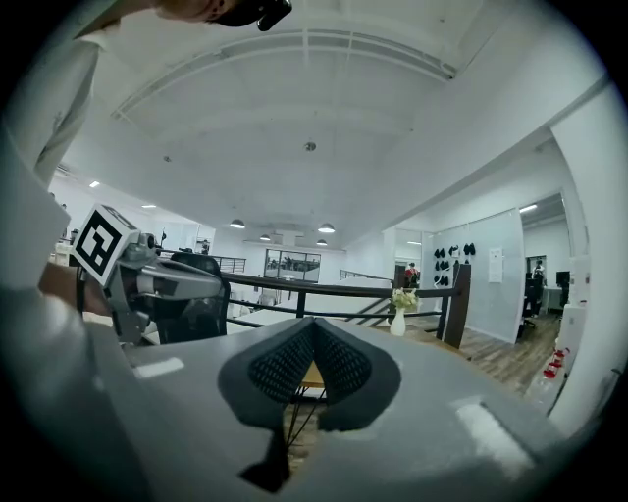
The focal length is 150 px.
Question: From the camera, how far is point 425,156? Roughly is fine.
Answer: Around 161 cm.

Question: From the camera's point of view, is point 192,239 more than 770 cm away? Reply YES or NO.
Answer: NO

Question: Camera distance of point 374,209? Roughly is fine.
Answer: Close to 355 cm.

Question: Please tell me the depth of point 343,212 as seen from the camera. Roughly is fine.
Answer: Roughly 505 cm.

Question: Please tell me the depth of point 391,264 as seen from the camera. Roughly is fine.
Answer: About 346 cm.

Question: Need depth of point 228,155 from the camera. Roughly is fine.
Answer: Maybe 283 cm.

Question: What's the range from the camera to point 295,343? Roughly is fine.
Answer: It's about 8 cm away.

